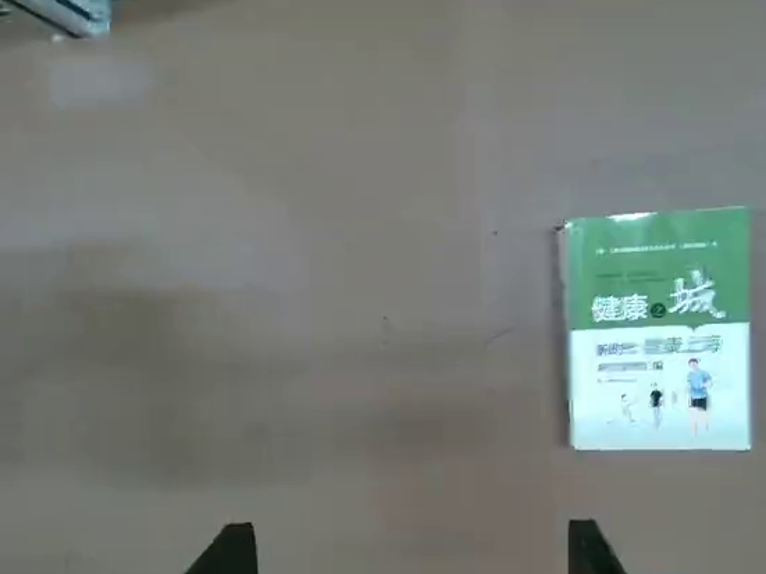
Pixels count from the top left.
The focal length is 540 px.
The alignment correction needed for the green book in the gripper's own frame is 217 millimeters to the right and 18 millimeters up.
Depth-wise, along the approach, the green book lies in front of the fingers by 384 millimeters.
